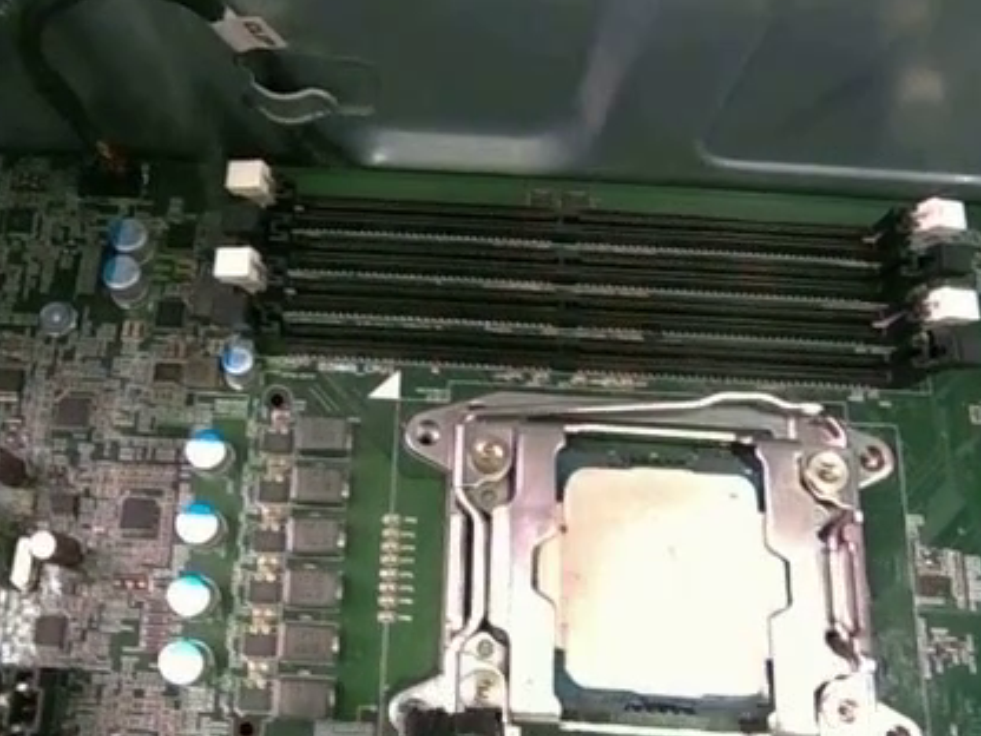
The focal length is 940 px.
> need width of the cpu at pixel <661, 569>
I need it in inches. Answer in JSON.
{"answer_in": 2.0}
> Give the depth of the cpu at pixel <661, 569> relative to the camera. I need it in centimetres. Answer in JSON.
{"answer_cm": 18.5}
